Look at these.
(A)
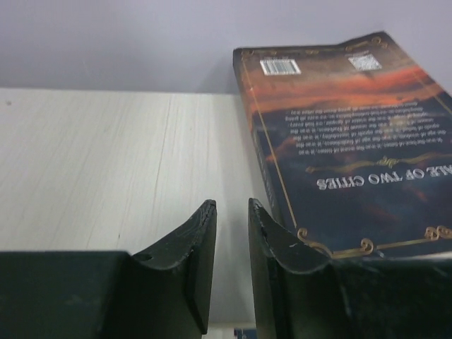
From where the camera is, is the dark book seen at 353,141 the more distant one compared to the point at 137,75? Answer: No
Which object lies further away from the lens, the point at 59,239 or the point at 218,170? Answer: The point at 218,170
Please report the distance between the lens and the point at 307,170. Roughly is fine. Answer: 16 centimeters
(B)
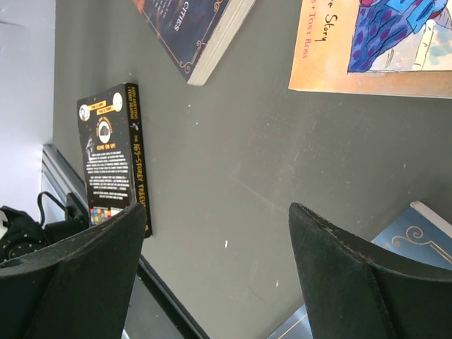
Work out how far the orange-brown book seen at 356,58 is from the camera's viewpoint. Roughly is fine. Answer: 17 centimeters
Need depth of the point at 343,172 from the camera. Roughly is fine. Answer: 19 centimeters
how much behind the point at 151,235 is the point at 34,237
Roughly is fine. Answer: 6 centimeters
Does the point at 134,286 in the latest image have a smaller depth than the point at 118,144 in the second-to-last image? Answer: No
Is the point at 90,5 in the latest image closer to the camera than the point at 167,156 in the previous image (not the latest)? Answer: No
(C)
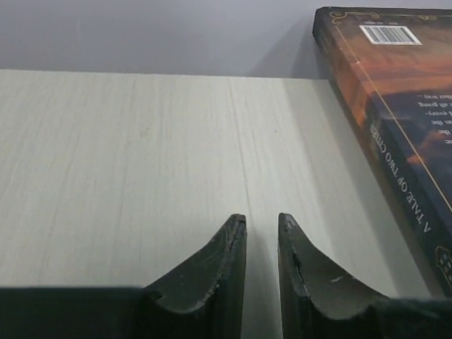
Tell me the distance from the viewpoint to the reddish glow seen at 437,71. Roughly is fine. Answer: 20 centimeters
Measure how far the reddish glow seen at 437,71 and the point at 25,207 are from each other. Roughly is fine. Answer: 21 centimeters
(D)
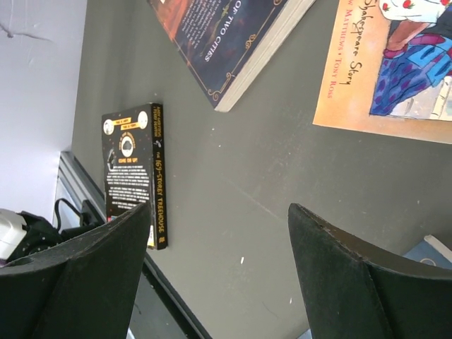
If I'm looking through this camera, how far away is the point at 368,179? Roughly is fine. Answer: 20 centimeters
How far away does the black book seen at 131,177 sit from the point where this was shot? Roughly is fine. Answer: 40 centimeters
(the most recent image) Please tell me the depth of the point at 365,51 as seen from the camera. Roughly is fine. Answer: 19 centimeters
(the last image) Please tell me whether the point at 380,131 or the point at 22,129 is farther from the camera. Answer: The point at 22,129
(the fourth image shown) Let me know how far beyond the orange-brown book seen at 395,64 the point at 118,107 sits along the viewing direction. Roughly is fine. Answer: 29 centimeters
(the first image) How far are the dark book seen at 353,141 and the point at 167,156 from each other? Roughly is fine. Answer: 13 centimeters
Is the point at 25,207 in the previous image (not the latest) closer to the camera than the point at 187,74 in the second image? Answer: Yes
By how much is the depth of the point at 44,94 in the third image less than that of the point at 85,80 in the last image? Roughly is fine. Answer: 35 centimeters
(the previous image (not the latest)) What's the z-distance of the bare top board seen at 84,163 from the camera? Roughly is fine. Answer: 19 centimeters
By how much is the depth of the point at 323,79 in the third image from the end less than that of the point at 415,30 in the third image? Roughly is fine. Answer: 4 centimeters
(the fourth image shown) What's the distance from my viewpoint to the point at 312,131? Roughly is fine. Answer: 22 centimeters
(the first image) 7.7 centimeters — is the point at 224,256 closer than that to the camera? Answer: No
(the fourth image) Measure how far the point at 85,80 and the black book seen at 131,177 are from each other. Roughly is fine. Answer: 30 centimeters
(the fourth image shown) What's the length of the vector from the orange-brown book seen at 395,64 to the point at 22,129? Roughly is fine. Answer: 74 centimeters
